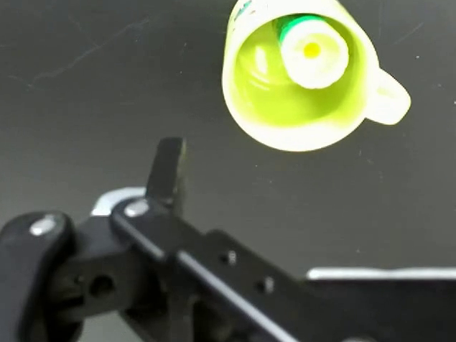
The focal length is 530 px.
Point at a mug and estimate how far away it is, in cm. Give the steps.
Pixel: (297, 136)
Endpoints: (233, 118), (361, 28)
Size in pixels = √((361 - 233)² + (118 - 28)²) = 156 px
True size ≈ 8.5 cm
Depth = focal length × true size / size in pixels = 530 × 8.5 / 156 = 28.9 cm
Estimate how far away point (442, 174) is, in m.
0.43
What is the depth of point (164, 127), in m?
0.41
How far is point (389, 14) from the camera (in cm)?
37.2
